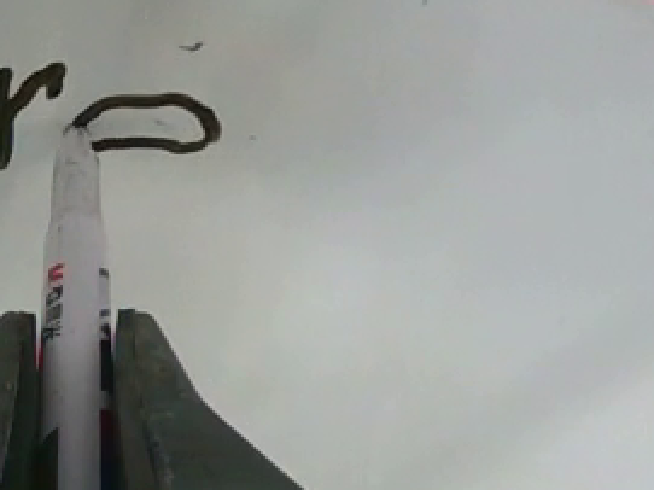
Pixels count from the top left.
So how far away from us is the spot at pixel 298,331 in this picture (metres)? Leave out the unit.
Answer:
0.220
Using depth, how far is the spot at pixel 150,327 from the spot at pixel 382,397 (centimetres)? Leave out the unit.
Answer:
10.8
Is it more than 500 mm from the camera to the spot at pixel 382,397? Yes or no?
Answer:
No.
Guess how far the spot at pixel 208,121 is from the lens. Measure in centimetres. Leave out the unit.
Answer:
18.4
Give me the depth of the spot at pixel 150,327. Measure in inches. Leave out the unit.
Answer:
5.3
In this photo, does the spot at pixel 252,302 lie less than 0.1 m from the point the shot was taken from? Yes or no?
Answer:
No.
